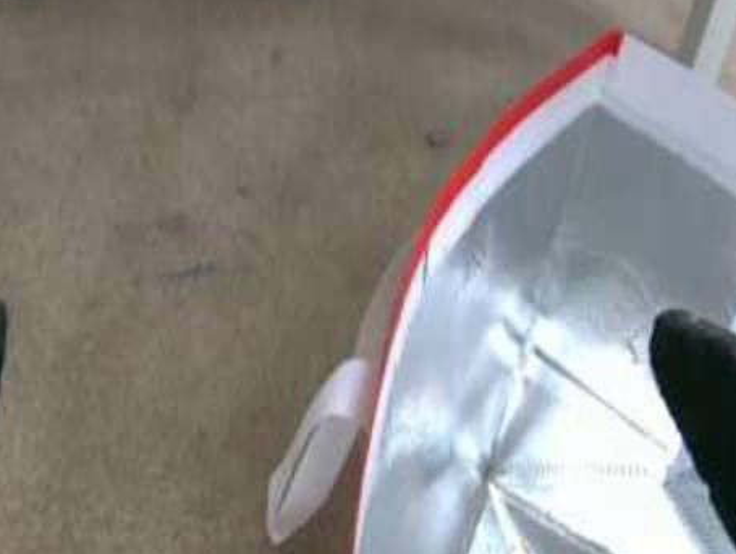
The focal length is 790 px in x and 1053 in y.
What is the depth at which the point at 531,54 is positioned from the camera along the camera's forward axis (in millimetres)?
959

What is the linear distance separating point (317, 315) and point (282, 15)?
1.274 ft

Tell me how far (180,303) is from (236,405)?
3.99 inches

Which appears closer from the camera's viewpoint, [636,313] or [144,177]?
[636,313]

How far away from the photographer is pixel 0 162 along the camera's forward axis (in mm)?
758

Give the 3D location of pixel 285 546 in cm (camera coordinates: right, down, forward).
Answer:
(-5.9, 14.3, 54.5)

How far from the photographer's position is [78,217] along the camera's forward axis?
0.723 m

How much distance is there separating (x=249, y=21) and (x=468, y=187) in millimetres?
695

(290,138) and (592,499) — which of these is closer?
(592,499)

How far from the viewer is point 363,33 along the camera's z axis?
957mm

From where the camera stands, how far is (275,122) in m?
0.840

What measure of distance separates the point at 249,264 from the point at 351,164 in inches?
6.09

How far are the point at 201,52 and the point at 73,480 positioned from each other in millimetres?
461

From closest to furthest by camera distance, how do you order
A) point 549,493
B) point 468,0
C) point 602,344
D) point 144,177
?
1. point 602,344
2. point 549,493
3. point 144,177
4. point 468,0

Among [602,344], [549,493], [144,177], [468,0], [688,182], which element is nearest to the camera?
[688,182]

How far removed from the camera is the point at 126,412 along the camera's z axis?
23.67 inches

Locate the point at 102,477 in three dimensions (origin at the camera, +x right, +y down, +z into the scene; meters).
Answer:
(-0.200, 0.113, 0.565)

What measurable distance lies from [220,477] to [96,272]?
0.207 metres

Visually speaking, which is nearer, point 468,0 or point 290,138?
point 290,138

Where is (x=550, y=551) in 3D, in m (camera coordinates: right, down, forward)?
(0.124, 0.143, 0.561)

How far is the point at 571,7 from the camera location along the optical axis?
3.385ft

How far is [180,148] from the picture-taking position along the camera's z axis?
0.799 m

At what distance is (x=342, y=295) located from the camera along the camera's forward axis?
27.59 inches
